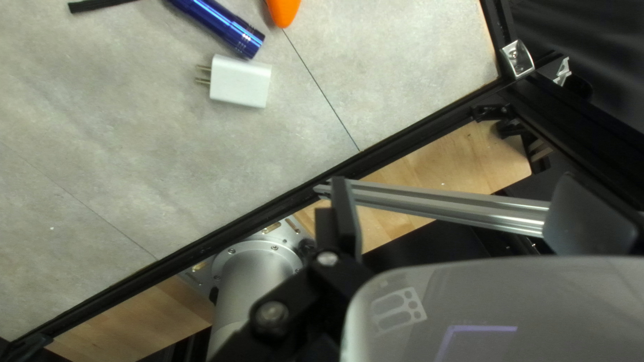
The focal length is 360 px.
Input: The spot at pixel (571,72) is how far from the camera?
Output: about 0.344 m
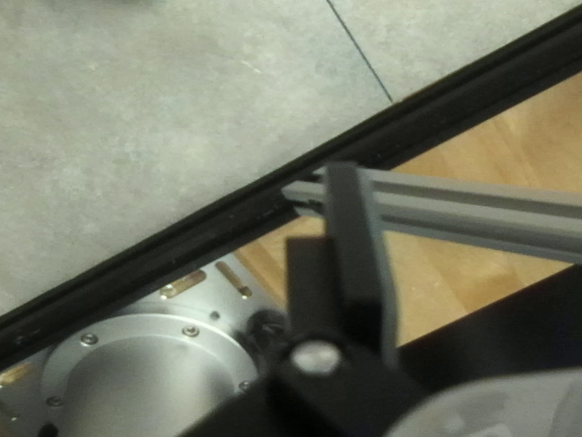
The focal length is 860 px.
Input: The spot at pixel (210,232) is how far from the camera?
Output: about 0.424 m
